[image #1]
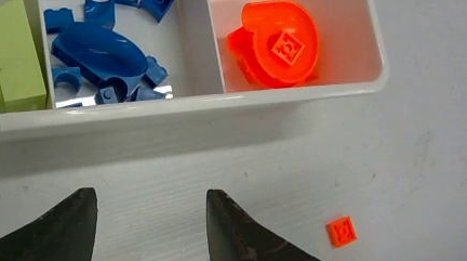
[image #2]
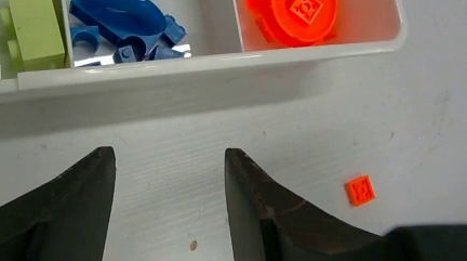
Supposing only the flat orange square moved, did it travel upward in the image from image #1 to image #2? Yes
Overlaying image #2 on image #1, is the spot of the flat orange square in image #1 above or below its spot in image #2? Below
